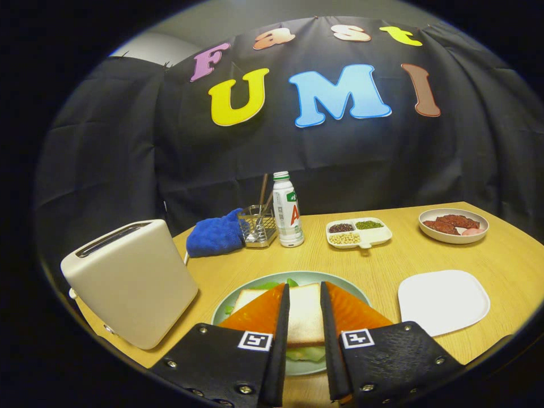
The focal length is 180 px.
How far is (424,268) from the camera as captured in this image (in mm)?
218

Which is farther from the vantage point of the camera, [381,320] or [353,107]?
[353,107]

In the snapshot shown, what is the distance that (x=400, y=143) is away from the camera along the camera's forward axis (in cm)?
49.6

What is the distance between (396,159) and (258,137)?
1.743 ft

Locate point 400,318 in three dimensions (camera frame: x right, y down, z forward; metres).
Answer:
(0.152, 0.170, 0.139)

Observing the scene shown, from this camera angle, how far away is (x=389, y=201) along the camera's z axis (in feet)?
1.875

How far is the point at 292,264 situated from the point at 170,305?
260 mm

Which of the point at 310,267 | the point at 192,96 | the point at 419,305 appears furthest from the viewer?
the point at 192,96

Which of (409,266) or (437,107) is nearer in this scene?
(409,266)

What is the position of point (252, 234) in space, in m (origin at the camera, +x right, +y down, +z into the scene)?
(-0.053, 0.090, 0.472)

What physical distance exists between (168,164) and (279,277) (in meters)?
0.904

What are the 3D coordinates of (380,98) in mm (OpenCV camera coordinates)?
(365, -450, 461)

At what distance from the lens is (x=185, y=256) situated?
440 mm

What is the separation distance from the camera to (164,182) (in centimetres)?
89.4

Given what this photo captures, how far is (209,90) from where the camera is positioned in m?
0.691

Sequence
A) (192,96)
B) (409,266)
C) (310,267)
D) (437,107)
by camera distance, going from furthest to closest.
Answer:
1. (192,96)
2. (437,107)
3. (310,267)
4. (409,266)

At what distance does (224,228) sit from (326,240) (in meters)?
0.271

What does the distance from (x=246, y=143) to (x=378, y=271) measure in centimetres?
67.0

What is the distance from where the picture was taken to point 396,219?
464 millimetres

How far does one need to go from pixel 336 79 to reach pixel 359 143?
31.6 cm

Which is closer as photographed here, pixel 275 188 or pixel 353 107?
pixel 275 188

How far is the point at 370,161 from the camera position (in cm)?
55.5

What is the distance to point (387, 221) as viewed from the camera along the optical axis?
18.36 inches
